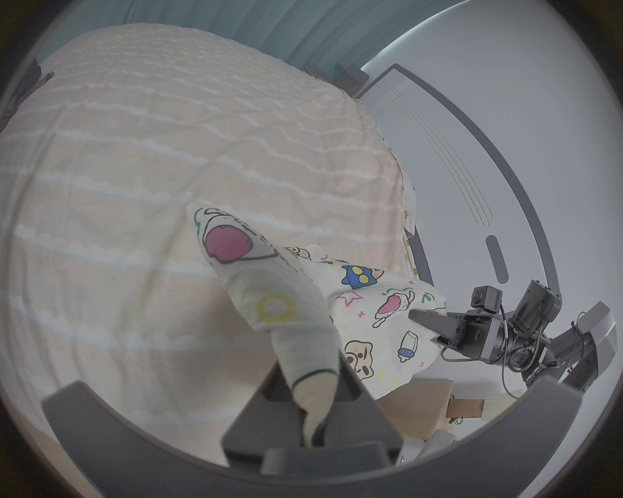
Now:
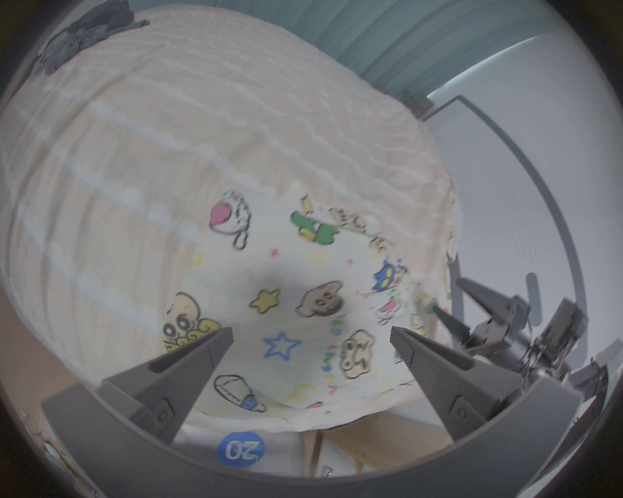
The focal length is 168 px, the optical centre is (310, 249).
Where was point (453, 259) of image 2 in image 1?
[412, 233]
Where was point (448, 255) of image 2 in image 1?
[407, 231]
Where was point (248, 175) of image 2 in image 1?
[190, 262]
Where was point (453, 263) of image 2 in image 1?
[413, 237]
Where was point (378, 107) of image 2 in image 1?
[311, 99]
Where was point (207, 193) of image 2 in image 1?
[161, 303]
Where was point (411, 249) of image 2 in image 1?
[369, 254]
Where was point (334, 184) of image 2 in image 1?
[279, 224]
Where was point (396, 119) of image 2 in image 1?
[332, 109]
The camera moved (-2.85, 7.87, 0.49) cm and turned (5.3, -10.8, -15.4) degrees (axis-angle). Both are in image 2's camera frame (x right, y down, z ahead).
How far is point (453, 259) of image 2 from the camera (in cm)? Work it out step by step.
Same point in image 1: (412, 233)
Lens distortion: too large to triangulate
Estimated depth ≈ 50.6 cm
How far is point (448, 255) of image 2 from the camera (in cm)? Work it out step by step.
Same point in image 1: (407, 231)
Lens distortion: too large to triangulate
Estimated depth ≈ 51.0 cm
